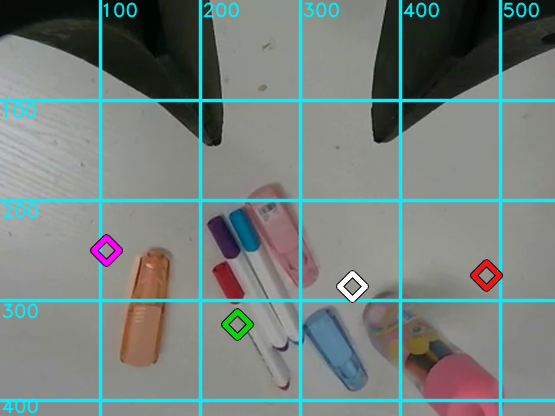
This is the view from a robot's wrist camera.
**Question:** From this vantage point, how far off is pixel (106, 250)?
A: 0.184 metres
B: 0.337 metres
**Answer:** B: 0.337 metres

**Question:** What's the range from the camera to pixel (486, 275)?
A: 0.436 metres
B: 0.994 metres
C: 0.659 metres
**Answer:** A: 0.436 metres

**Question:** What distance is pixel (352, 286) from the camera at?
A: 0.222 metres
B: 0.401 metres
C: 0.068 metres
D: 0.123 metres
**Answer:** B: 0.401 metres

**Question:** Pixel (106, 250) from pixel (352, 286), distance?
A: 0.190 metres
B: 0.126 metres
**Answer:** A: 0.190 metres

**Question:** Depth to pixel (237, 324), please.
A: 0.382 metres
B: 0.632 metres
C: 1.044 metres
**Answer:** A: 0.382 metres

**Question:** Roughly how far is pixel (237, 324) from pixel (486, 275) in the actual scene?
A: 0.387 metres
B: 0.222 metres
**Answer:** B: 0.222 metres

